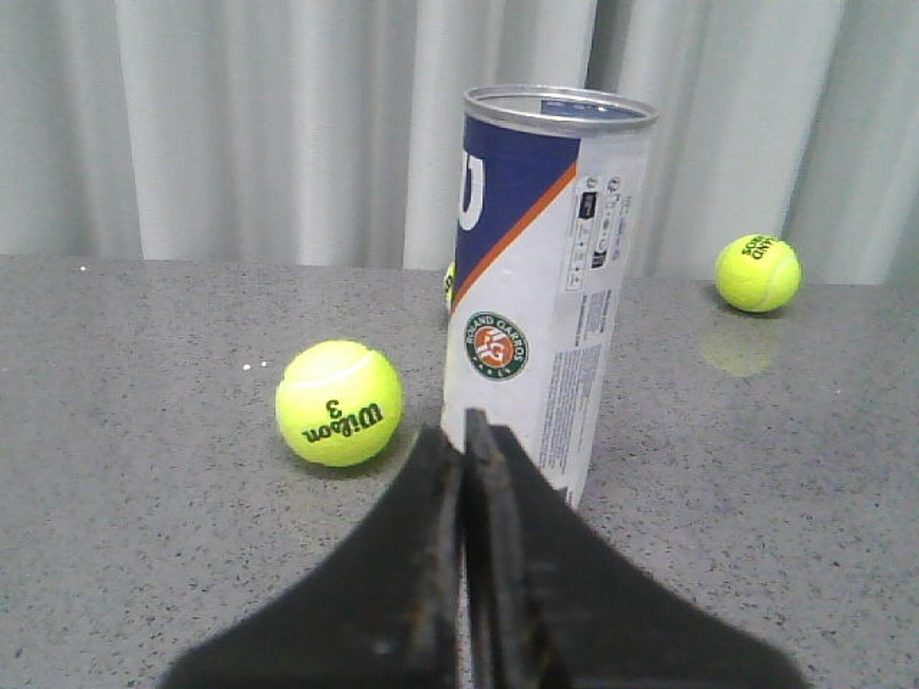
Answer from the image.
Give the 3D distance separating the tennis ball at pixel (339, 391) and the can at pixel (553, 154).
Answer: 17.4cm
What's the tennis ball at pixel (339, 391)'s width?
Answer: 6.5cm
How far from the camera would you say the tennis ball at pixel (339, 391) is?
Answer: 35.6cm
